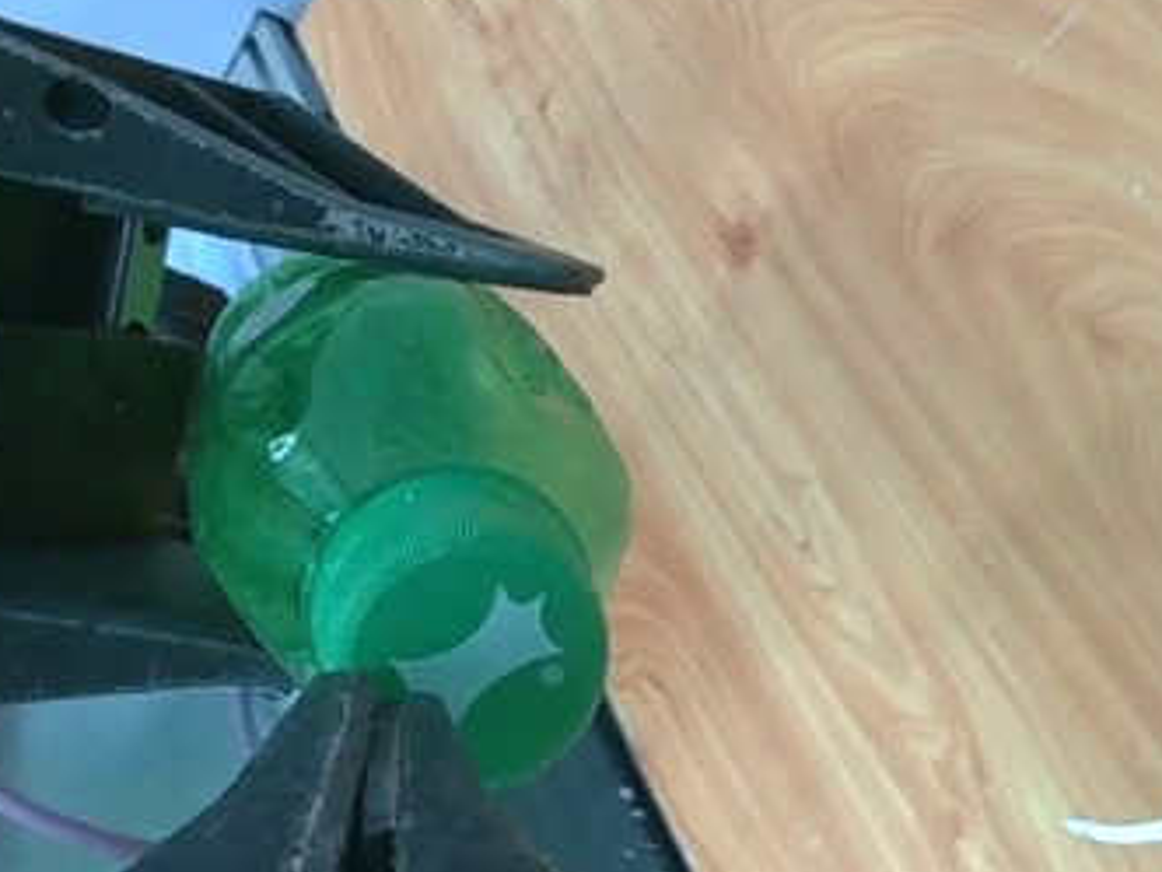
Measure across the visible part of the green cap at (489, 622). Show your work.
Real size ≈ 3.3 cm
Edges: (340, 519), (599, 698)
Apparent size = √((599 − 340)² + (698 − 519)²) = 315 px
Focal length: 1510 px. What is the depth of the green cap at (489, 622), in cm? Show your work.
Distance from the camera = focal length × real size ÷ apparent size = 1510 × 3.3 ÷ 315 = 15.8 cm
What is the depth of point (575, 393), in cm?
20.1
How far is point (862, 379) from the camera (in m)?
0.398
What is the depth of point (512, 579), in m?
0.148
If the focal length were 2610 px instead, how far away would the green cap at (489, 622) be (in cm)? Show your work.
Distance from the camera = focal length × real size ÷ apparent size = 2610 × 3.3 ÷ 315 = 27.3 cm
